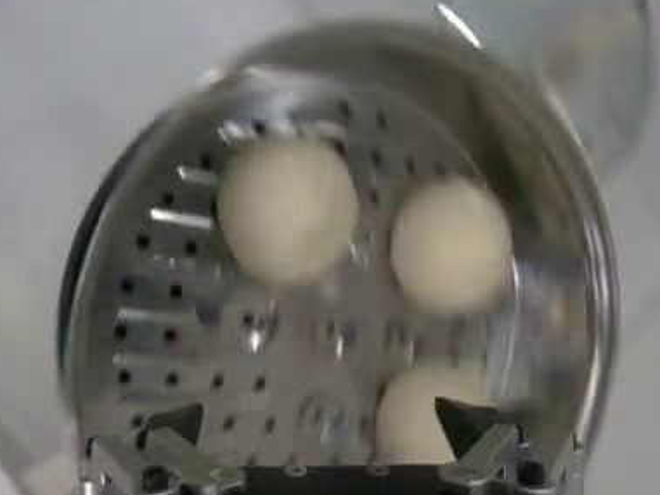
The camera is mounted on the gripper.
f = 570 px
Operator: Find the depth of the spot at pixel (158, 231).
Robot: 28.2 cm
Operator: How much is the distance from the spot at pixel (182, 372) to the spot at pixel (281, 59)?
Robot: 16.5 cm
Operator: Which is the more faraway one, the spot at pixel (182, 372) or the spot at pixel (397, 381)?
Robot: the spot at pixel (397, 381)
